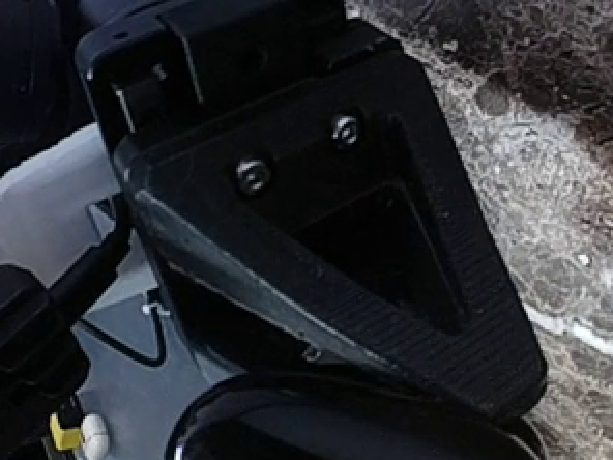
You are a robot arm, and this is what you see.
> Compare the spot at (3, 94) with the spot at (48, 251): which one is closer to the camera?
The spot at (48, 251).
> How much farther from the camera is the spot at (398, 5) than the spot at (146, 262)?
103mm.
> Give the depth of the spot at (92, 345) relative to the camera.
706mm.
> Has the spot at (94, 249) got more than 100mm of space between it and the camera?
Yes.
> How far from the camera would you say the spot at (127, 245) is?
166mm.
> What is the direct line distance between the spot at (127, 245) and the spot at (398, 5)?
171mm.
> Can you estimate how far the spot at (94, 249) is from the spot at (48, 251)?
11mm.
